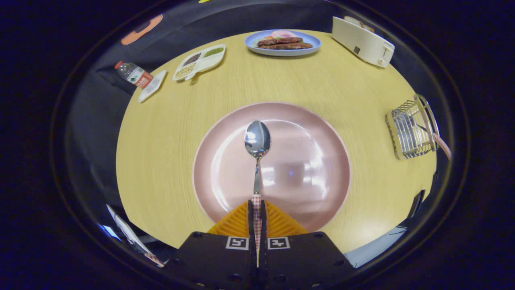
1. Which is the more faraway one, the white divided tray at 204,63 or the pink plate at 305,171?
The white divided tray is farther.
